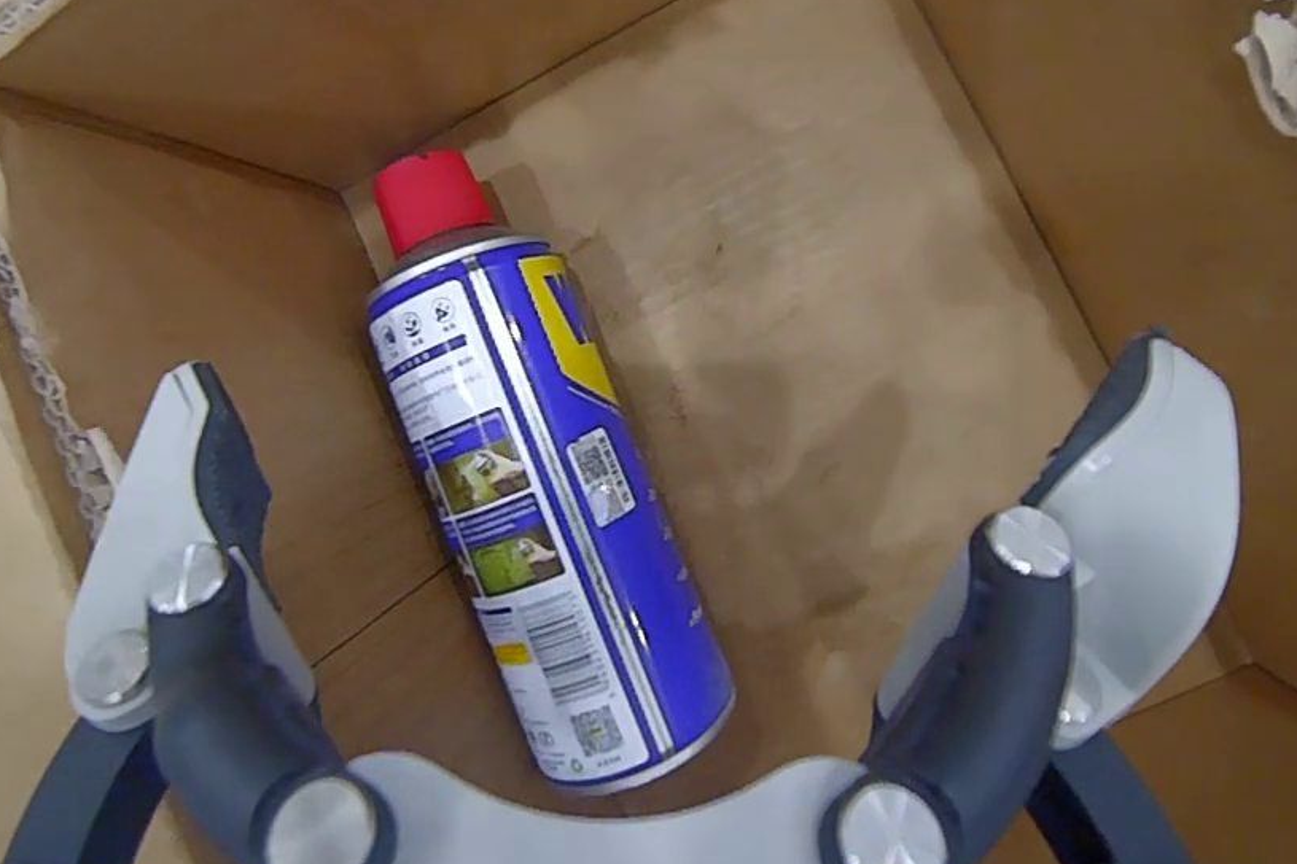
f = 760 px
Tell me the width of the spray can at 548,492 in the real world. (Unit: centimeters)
approximately 6.2 centimeters

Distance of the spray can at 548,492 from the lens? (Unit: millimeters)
approximately 211 millimeters

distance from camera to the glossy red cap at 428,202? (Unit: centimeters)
approximately 23.5 centimeters

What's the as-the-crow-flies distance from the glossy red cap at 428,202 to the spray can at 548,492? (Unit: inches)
approximately 3.8 inches

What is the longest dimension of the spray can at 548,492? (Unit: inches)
approximately 7.7 inches

